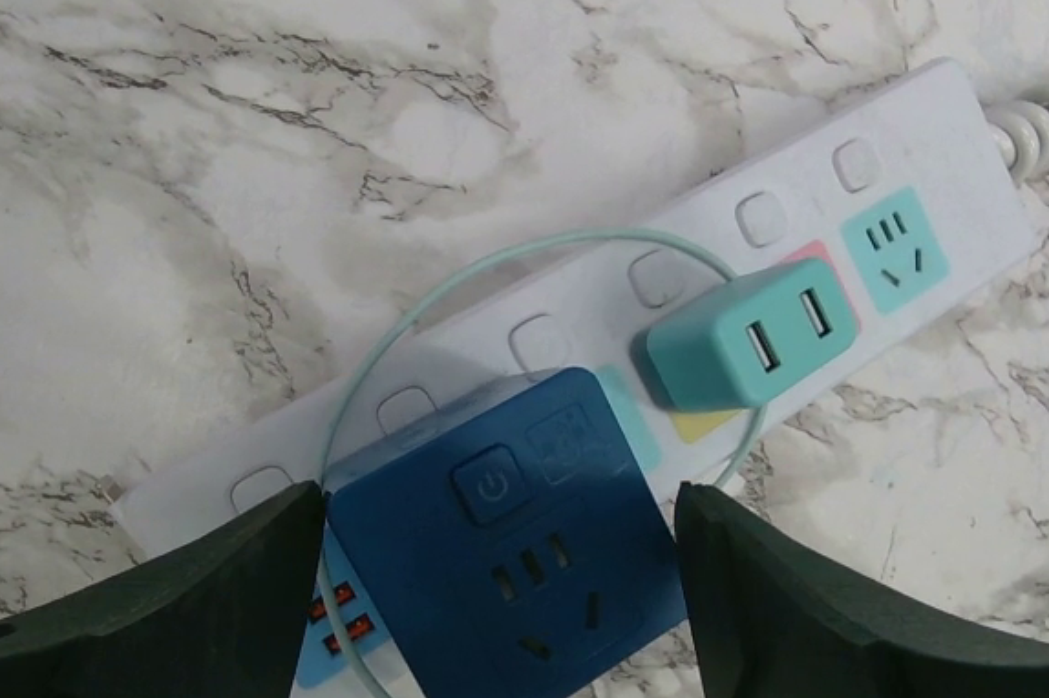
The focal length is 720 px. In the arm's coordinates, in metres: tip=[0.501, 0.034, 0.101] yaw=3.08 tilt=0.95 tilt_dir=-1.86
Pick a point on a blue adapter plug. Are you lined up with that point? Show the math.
Blue adapter plug: pixel (503, 534)
Spot straight below the gripper: (503, 501)
Gap right in the image: about -0.004 m
Gap up in the image: about -0.005 m
Image right, in the arm's axes = (cos(yaw), sin(yaw)) = (cos(3.08), sin(3.08)) = (-0.998, 0.062)
Image up, in the arm's axes = (-sin(yaw), cos(yaw)) = (-0.062, -0.998)
Move = gap right * image right + gap up * image up = -0.004 * (-0.998, 0.062) + (-0.005) * (-0.062, -0.998) = (0.004, 0.005) m
Goal = tip + move = (0.501, 0.034) + (0.004, 0.005) = (0.505, 0.039) m
Length of the move = sqrt(0.004^2 + 0.005^2) = 0.006 m
Lined up (within 0.02 m)? 0.006 < 0.02, so yes
